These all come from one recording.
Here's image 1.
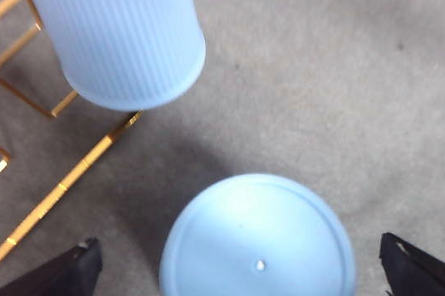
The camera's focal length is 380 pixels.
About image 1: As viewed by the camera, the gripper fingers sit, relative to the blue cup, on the right.
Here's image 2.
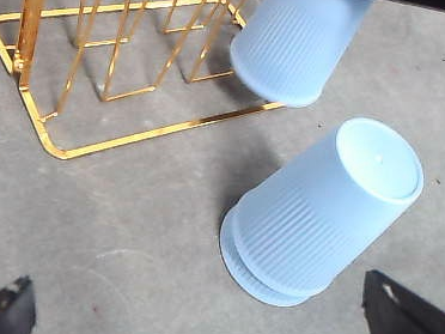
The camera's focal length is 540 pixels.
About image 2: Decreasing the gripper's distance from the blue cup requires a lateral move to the right.
